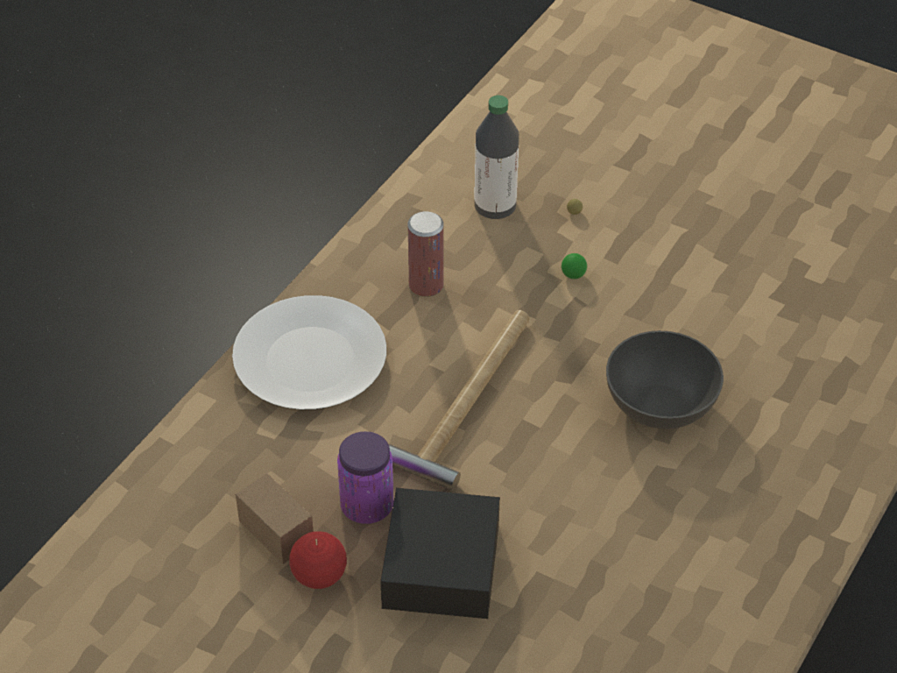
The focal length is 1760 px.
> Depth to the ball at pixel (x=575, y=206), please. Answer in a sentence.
The range from the camera to the ball at pixel (x=575, y=206) is 2.76 meters.
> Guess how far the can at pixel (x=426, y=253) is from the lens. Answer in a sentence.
The can at pixel (x=426, y=253) is at a depth of 2.59 meters.
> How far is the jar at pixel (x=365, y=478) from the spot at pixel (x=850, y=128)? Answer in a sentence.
The spot at pixel (x=850, y=128) lies at a distance from the jar at pixel (x=365, y=478) of about 1.14 meters.
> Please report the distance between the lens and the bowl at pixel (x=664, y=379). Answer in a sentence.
Seen from the camera, the bowl at pixel (x=664, y=379) lies at a depth of 2.54 meters.
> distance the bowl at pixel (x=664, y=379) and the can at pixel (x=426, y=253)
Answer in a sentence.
The real-world distance between the bowl at pixel (x=664, y=379) and the can at pixel (x=426, y=253) is approximately 0.39 meters.
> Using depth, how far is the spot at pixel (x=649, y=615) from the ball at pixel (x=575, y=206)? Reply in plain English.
Straight-line distance, the spot at pixel (x=649, y=615) to the ball at pixel (x=575, y=206): 0.75 meters.
